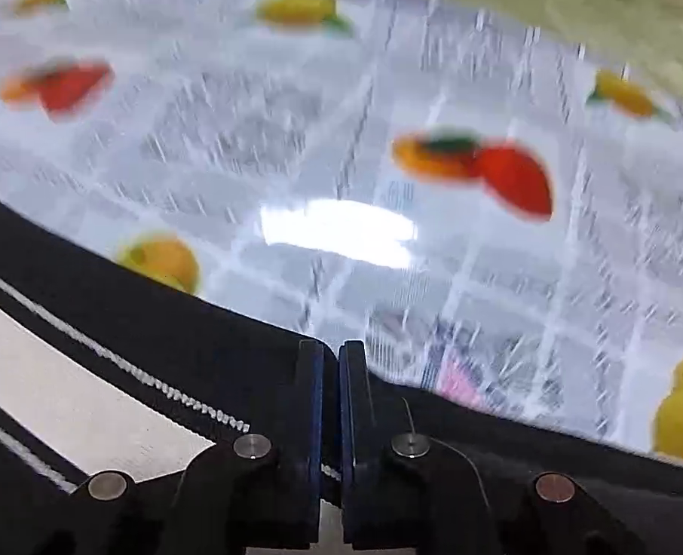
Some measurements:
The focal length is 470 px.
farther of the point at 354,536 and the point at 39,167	The point at 39,167
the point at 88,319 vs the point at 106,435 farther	The point at 88,319
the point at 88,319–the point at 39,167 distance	10.0 centimeters
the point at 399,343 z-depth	16.4 centimeters
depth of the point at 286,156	20.6 centimeters
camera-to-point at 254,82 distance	23.5 centimeters
